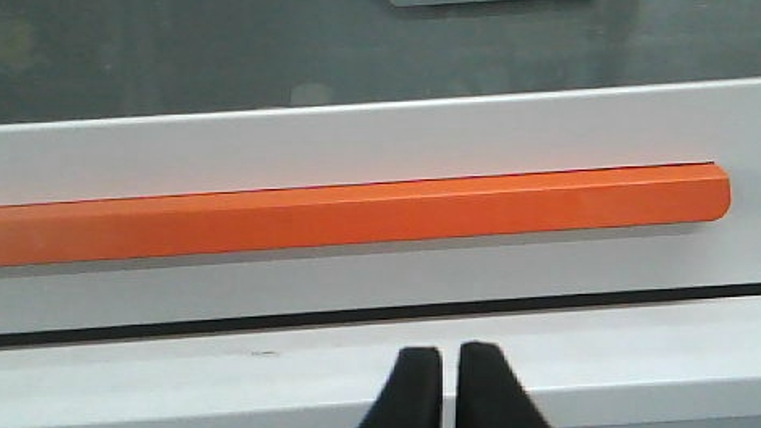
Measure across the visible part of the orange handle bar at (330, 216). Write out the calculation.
Actual span ≈ 3.0 cm
Opposite edges: (328, 185), (332, 247)
Span in the image = √((332 - 328)² + (247 - 185)²) = 62 px
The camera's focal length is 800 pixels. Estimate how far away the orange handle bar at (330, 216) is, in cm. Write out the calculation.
Depth = focal length · actual span / span in the image = 800 · 3.0 / 62 = 38.7 cm
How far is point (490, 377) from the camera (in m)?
0.108
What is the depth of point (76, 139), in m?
0.369
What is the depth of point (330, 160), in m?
0.379
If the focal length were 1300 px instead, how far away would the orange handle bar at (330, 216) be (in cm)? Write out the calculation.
Depth = focal length · actual span / span in the image = 1300 · 3.0 / 62 = 62.9 cm
